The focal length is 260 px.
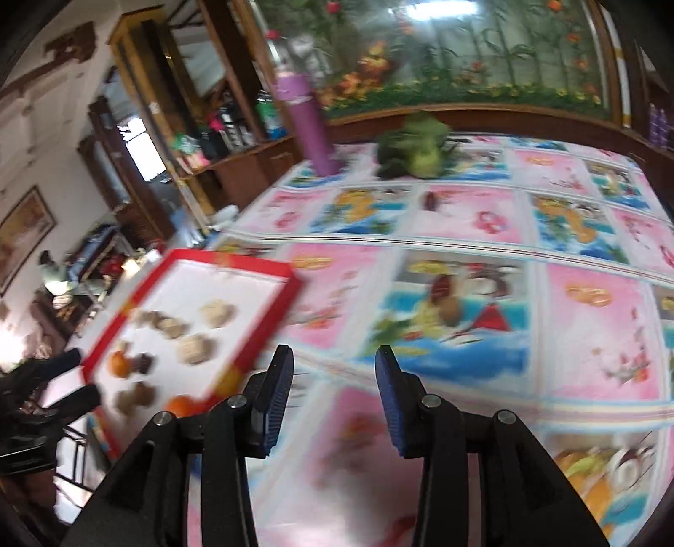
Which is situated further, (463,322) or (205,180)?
(205,180)

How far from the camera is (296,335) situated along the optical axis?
0.722 ft

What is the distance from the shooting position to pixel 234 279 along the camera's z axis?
0.302 metres

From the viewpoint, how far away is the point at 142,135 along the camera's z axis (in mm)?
3507

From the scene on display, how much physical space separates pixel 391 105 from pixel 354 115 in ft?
0.644

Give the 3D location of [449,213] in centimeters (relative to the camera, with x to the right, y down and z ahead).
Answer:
(13.5, -8.4, 27.6)

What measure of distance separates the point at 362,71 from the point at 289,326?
4.156 ft

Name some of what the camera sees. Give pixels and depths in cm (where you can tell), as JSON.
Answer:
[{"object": "loose date", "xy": [439, 290], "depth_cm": 20.1}, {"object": "brown fruit", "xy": [453, 309], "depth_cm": 18.7}, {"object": "patterned tablecloth", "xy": [590, 345]}, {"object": "tray", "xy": [290, 286], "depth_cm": 24.0}]

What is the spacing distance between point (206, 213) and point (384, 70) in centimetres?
176.3

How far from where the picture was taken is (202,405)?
0.160 meters

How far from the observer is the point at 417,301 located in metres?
0.205

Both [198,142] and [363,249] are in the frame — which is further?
[198,142]

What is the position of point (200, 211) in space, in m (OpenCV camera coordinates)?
(-1.128, -0.621, 1.923)

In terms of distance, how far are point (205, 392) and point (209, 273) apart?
18.2 cm

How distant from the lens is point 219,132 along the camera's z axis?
1.392 m

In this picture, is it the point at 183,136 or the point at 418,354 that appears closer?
the point at 418,354

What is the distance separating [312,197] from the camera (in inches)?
16.59

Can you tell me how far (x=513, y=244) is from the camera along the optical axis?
0.687ft
